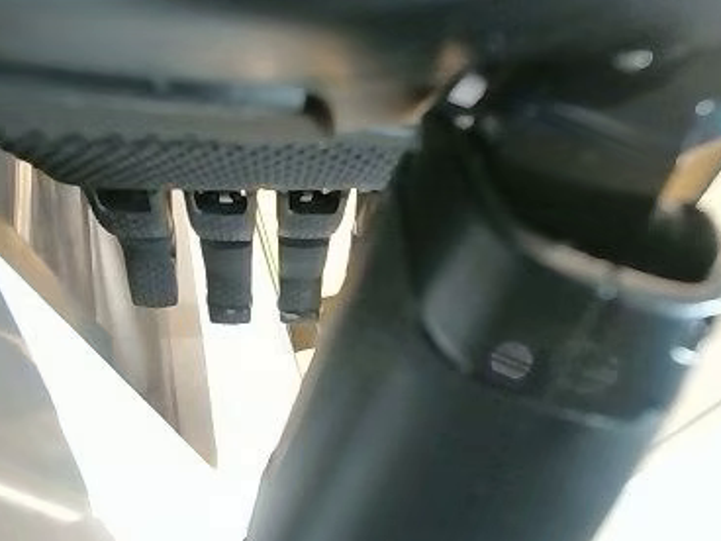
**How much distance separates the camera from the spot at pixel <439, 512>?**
~5.8 centimetres.

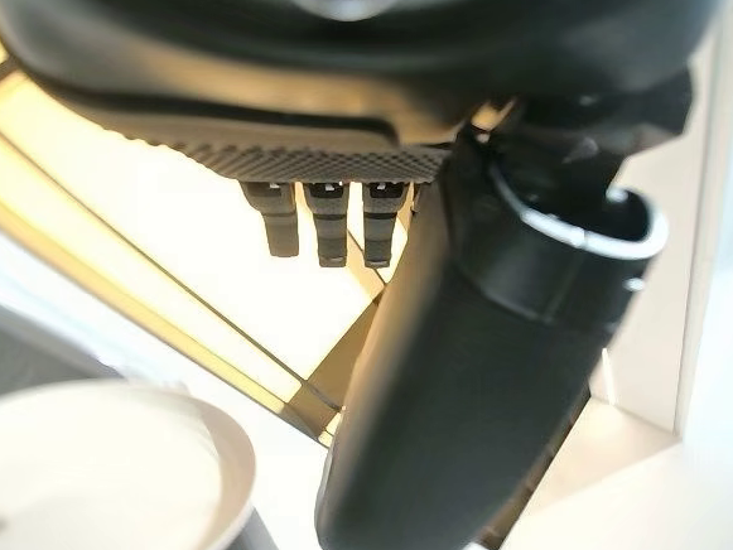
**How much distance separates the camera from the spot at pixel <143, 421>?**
~33.4 centimetres.

